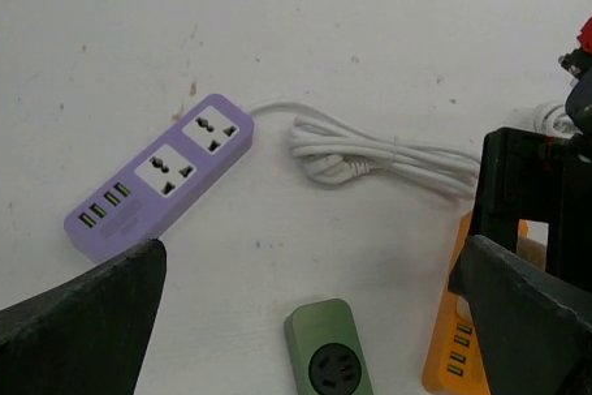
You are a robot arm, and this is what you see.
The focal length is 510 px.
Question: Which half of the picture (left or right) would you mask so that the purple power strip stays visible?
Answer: right

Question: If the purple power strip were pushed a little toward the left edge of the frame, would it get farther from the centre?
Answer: yes

